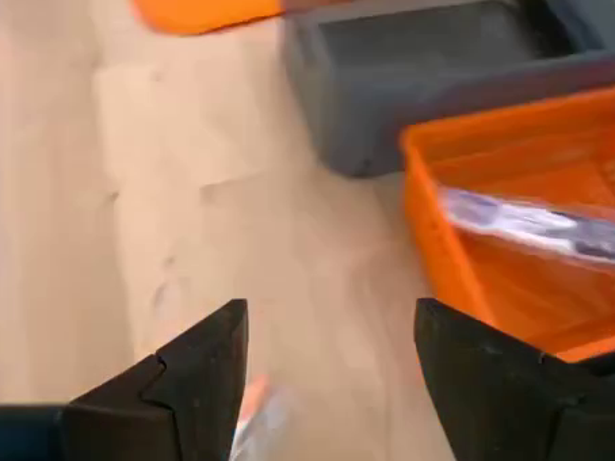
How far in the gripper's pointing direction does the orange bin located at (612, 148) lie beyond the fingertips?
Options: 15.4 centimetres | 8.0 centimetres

15.4 centimetres

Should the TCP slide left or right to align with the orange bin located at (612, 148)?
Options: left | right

right

